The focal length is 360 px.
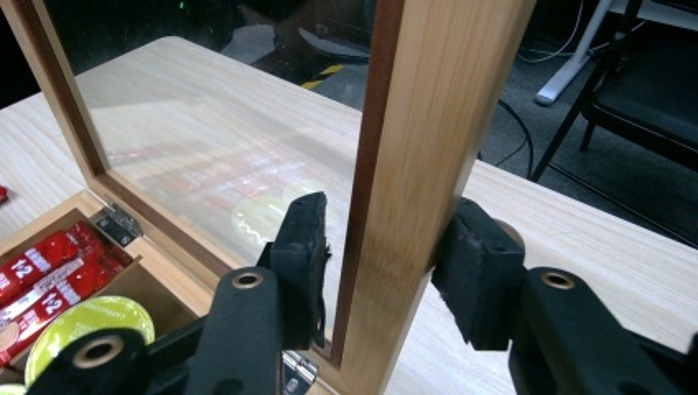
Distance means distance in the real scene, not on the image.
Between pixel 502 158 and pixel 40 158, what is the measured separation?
1.254 meters

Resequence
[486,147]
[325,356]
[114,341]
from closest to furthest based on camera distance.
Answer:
[114,341]
[325,356]
[486,147]

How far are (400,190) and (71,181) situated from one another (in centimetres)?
39.1

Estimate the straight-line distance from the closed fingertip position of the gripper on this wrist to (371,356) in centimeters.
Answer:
4.2

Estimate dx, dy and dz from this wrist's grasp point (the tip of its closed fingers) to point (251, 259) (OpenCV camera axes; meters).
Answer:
(-0.060, 0.024, 0.078)

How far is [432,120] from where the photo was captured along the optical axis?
2.60 inches

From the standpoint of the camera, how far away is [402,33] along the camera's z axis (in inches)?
2.42

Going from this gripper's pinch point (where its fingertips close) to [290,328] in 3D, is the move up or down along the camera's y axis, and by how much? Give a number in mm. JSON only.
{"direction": "down", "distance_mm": 19}

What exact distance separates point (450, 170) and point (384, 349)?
0.062 meters

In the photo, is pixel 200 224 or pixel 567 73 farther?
pixel 567 73

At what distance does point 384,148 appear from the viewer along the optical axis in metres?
0.073

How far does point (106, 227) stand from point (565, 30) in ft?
6.440

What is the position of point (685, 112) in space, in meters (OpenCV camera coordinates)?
(0.679, -0.173, 0.714)

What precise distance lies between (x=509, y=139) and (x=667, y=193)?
508mm

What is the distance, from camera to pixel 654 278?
0.874 feet

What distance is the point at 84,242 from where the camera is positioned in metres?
0.226

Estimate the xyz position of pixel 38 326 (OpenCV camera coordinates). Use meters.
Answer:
(-0.152, 0.063, 0.175)

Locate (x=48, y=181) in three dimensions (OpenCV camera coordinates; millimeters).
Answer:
(-293, -16, 347)

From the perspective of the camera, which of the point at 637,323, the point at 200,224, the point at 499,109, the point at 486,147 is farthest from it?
the point at 499,109

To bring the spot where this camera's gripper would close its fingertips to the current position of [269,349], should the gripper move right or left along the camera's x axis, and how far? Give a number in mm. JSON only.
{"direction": "left", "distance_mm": 21}

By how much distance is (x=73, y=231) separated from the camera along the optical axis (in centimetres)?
22.8

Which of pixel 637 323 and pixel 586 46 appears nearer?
pixel 637 323

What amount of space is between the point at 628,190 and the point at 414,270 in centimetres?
138.6

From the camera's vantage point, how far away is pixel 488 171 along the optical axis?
343mm

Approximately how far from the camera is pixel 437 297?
26.2cm

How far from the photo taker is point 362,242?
0.088 meters
